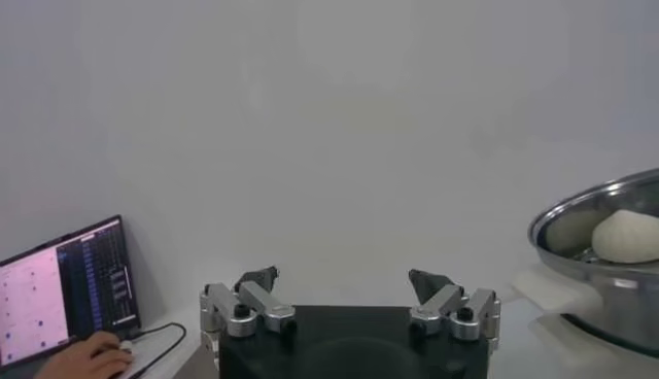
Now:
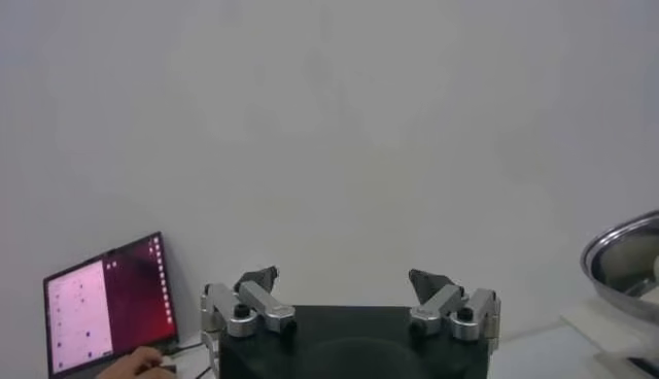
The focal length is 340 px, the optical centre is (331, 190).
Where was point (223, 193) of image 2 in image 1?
[187, 174]
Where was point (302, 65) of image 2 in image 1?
[267, 44]
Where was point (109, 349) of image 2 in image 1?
[65, 338]
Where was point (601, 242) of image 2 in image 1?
[548, 215]
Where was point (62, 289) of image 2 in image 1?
[10, 277]
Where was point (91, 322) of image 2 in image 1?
[44, 311]
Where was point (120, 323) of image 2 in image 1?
[77, 311]
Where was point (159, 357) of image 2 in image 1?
[117, 342]
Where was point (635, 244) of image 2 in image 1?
[577, 218]
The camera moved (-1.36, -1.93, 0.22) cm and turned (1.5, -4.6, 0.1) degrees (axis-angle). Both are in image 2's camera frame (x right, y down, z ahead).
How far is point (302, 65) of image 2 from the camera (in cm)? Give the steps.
Match in image 1: (267, 44)
Lens distortion: small
With the camera's turn undone = (267, 44) rotated by (-1.5, 4.6, -0.1) degrees = (295, 56)
Disparity in y = 56 − 65 = -9 px, too small to triangulate
Depth by eye ≈ 69.2 cm
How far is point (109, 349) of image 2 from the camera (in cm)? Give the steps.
Match in image 1: (65, 338)
Lens distortion: small
With the camera's turn undone = (65, 338) rotated by (-1.5, 4.6, -0.1) degrees = (104, 340)
Disparity in y = 340 − 349 = -9 px, too small to triangulate
Depth by eye ≈ 76.5 cm
